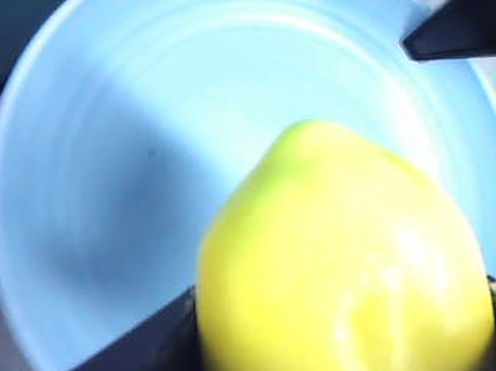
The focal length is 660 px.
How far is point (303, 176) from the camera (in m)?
0.12
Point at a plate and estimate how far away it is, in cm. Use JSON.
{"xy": [157, 84], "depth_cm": 27.4}
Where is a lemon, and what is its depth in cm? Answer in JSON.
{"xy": [344, 305], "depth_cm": 10.1}
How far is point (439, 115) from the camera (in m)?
0.30
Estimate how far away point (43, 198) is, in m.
0.23
